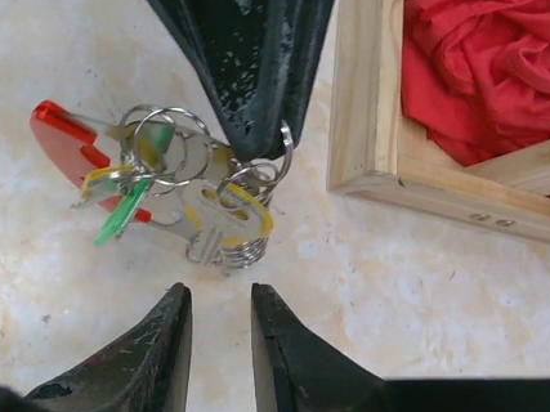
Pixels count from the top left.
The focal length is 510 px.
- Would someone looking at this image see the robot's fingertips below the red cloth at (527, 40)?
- Yes.
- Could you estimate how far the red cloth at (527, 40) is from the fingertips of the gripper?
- ~298 millimetres.
